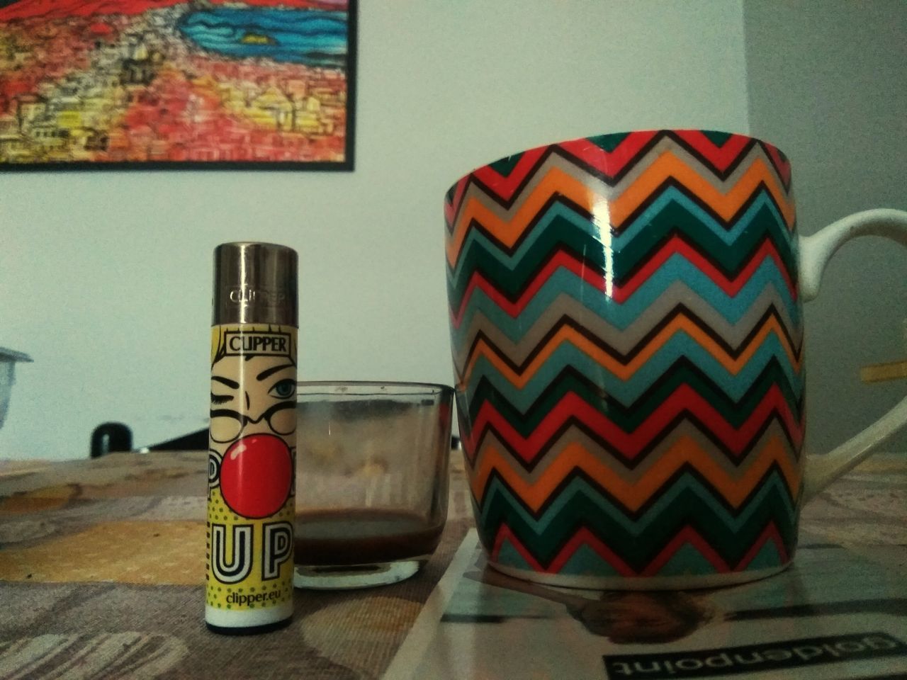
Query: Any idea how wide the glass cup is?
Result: 4.8 centimeters.
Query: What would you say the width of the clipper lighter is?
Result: 1.6 centimeters.
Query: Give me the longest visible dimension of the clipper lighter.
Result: 7.4 centimeters.
